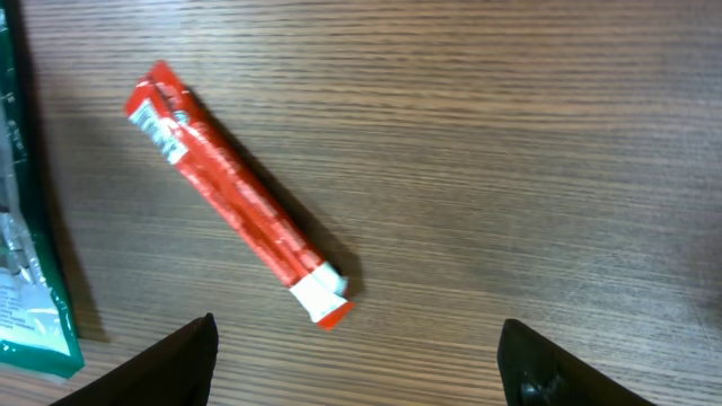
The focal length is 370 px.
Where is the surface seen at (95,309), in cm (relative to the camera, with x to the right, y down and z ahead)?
(-17.6, 7.2, 24.3)

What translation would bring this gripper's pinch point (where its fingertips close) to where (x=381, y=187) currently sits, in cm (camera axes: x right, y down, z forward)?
(1.2, -4.2, 7.9)

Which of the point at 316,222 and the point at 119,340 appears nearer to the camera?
the point at 316,222

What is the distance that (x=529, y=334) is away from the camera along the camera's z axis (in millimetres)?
81

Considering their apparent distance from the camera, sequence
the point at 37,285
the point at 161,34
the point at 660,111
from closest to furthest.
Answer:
the point at 660,111, the point at 161,34, the point at 37,285

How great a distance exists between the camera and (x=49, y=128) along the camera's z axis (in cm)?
19.4

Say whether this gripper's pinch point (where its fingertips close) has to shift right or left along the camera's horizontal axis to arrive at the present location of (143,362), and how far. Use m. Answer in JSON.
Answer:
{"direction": "left", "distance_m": 0.040}

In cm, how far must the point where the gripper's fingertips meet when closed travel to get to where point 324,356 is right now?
14.1

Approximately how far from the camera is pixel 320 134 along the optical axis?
0.169 metres

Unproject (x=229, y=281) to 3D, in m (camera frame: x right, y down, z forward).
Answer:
(-0.074, 0.046, 0.212)

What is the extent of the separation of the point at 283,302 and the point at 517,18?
180 millimetres

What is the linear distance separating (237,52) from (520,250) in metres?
0.159

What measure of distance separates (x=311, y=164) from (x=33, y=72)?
0.493ft

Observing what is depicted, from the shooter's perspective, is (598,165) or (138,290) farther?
(138,290)

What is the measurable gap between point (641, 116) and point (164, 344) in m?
0.179

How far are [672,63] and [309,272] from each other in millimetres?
170

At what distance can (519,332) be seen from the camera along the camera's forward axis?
0.084 meters

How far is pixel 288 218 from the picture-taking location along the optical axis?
17.8 cm

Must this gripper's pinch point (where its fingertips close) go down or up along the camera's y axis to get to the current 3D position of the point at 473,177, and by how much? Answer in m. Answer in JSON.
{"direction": "up", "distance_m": 0.046}

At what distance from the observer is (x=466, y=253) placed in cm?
17.9

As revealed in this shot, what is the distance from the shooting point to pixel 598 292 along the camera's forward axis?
0.175 meters

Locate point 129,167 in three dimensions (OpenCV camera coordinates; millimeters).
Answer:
(-122, -19, 195)

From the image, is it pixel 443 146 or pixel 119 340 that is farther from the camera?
pixel 119 340

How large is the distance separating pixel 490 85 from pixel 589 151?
50 millimetres

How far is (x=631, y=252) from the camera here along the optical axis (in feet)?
0.540

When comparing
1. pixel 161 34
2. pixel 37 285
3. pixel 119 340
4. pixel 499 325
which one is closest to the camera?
pixel 161 34

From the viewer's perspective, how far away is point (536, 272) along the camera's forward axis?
177 millimetres
